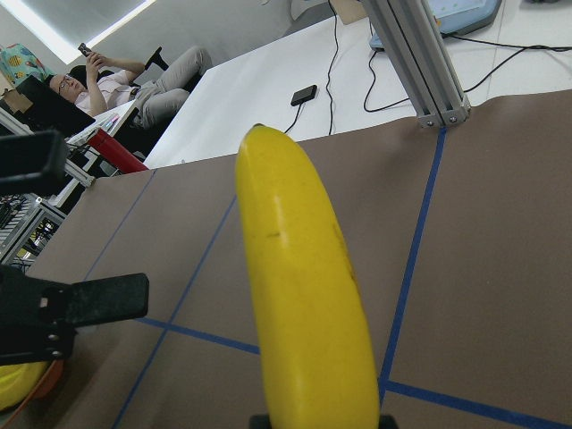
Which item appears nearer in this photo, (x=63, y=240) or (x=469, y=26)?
(x=469, y=26)

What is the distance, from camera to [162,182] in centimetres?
106.9

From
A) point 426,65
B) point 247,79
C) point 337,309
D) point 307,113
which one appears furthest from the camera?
point 247,79

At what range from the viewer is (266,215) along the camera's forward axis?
6.19 inches

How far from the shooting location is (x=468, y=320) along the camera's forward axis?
0.42 meters

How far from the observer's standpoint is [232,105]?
4.560 feet

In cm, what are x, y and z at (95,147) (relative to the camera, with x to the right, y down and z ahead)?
(-60.4, -20.9, 130.3)

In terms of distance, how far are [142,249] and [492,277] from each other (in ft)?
2.36

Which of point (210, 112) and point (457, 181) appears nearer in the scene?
point (457, 181)

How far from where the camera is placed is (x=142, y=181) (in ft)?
3.77

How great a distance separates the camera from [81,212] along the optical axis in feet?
4.21

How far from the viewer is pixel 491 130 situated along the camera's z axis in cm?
55.0

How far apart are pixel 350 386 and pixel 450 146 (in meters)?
0.51

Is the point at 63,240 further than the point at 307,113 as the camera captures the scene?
Yes

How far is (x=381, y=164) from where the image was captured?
24.93 inches

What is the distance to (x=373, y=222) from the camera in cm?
57.4

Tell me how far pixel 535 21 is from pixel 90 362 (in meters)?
1.06

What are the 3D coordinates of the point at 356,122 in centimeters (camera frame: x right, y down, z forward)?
(15.7, -20.3, 92.8)

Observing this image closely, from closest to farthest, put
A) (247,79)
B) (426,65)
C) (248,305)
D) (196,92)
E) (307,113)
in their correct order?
(426,65) < (248,305) < (307,113) < (247,79) < (196,92)

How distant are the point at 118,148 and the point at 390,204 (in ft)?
3.40

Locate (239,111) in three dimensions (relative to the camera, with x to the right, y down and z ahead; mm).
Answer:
(-149, -329, 1331)

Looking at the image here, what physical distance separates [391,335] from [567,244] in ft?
0.66

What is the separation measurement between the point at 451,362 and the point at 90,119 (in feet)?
6.63
